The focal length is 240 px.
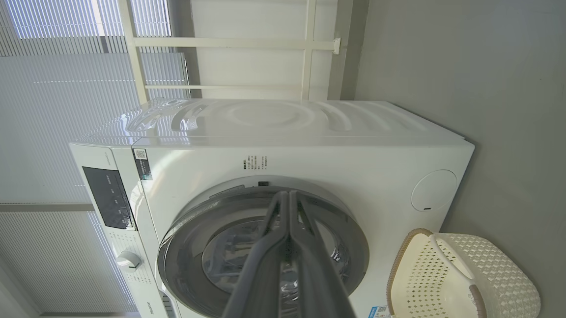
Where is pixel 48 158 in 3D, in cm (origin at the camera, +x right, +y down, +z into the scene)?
(-126.7, -0.4, 125.6)

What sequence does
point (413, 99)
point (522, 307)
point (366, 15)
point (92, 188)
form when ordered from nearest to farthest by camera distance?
point (522, 307) → point (92, 188) → point (413, 99) → point (366, 15)

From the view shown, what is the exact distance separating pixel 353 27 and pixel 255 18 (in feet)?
1.33

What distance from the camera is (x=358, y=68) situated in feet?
3.38

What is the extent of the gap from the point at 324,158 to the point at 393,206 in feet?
0.63

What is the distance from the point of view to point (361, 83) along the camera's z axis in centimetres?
102.0

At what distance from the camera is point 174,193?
1.484 ft

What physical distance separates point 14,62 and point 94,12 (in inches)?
19.10

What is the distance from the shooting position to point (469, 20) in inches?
18.73

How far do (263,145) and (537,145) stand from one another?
43.1 cm

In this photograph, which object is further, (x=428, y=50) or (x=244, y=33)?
(x=244, y=33)

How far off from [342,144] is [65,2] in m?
1.35

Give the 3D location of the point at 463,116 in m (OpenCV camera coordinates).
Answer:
(0.379, -0.090, 0.505)

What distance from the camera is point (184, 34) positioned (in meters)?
1.00

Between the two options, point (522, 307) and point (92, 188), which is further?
point (92, 188)

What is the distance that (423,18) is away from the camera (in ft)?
2.06

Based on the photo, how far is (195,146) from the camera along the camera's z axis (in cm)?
42.2

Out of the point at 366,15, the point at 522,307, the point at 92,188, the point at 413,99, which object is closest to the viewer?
the point at 522,307

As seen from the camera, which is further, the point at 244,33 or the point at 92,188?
the point at 244,33

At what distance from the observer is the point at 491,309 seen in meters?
0.32

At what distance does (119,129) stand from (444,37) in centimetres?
73.9

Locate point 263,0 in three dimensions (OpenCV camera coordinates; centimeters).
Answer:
(-7.9, -64.8, 97.3)

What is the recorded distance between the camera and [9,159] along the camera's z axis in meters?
1.24
